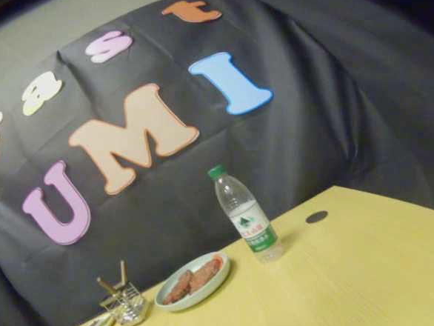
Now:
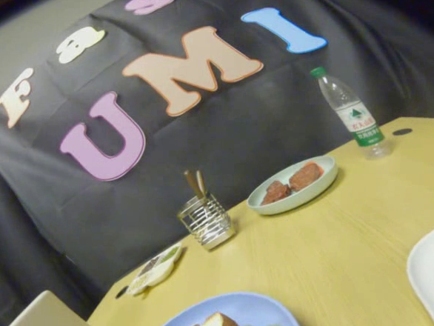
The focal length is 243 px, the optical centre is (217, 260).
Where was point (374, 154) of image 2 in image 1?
[265, 258]
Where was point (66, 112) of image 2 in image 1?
[26, 173]
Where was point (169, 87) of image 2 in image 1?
[108, 163]
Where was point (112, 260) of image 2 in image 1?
[67, 312]
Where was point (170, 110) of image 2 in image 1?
[108, 188]
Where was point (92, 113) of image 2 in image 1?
[46, 180]
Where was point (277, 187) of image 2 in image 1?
[185, 278]
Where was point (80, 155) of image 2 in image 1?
[39, 218]
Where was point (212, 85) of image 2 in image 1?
[146, 160]
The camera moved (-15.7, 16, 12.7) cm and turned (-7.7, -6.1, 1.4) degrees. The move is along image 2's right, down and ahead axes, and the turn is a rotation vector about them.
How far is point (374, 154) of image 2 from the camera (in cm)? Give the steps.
Match in image 1: (265, 258)
Lens distortion: too large to triangulate
Estimated depth ~ 35.5 cm
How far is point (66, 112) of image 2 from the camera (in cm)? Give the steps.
Match in image 1: (26, 173)
Lens distortion: too large to triangulate
Estimated depth ~ 65.0 cm
